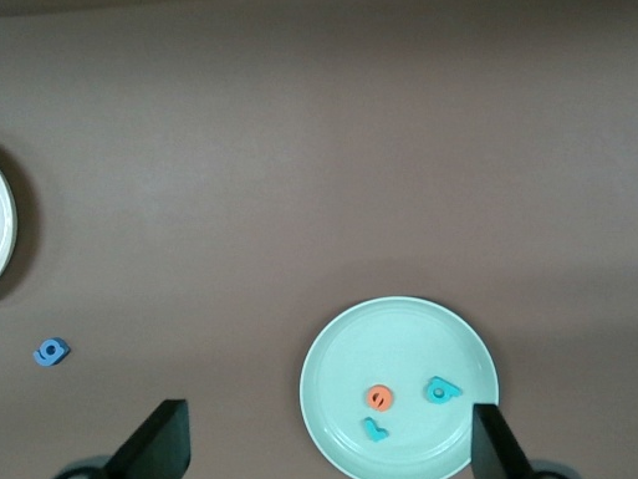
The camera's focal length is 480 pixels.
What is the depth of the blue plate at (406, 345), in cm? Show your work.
Real size: about 19.7 cm
Edge pixels: (355, 477), (436, 305)
Size in the image = sqrt((436 - 355)^2 + (477 - 305)^2) = 190 px
Depth = focal length * real size / size in the image = 480 * 19.7 / 190 = 49.8 cm
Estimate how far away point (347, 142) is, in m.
0.492
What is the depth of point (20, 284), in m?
0.522
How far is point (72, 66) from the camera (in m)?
0.505
